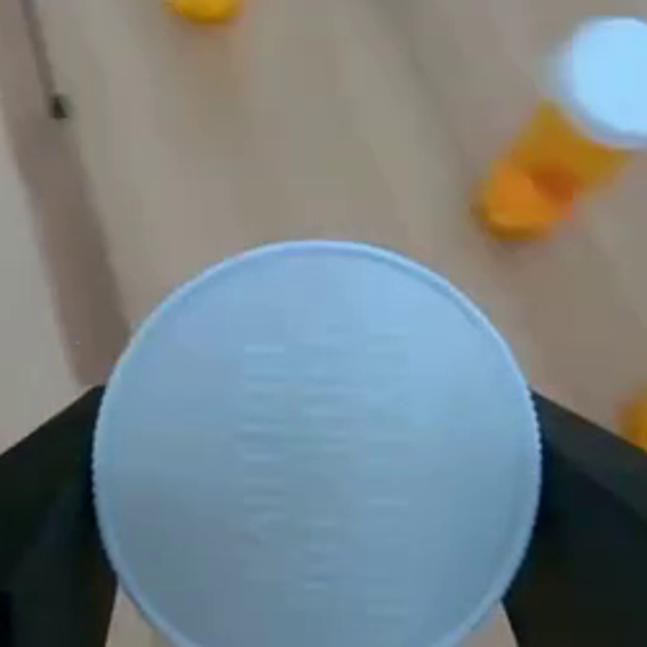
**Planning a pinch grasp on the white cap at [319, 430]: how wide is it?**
My estimate is 45 millimetres.

